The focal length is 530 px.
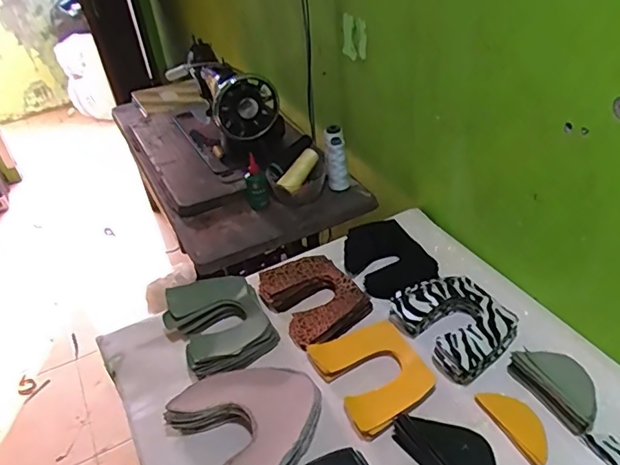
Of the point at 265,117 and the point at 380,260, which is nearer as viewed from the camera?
the point at 380,260

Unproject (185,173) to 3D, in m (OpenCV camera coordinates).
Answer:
(-0.293, -0.139, 1.257)

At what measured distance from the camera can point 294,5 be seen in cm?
155.0

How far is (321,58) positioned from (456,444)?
92.5cm

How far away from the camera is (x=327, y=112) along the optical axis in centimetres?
130.6

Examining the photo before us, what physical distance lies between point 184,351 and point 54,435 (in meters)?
1.11

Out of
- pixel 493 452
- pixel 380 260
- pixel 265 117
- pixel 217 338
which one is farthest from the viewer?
pixel 265 117

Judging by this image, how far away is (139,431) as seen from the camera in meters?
0.71

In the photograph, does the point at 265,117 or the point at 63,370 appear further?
the point at 63,370

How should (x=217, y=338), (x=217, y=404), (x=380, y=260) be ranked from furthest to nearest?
1. (x=380, y=260)
2. (x=217, y=338)
3. (x=217, y=404)

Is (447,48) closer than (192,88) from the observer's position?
Yes

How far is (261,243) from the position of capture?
3.410ft

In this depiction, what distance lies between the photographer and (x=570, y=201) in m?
0.71

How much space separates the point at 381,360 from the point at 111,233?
6.842 feet

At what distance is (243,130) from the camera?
1.12 metres

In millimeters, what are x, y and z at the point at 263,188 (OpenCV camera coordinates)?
(-96, -90, 1088)

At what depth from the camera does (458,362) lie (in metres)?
0.68

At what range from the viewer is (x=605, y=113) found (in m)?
0.60

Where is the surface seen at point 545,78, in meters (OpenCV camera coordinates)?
(0.305, -0.200, 0.673)

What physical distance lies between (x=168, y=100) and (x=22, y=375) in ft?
3.49

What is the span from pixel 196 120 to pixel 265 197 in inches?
19.60

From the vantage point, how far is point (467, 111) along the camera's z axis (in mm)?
850

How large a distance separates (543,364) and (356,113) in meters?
0.70
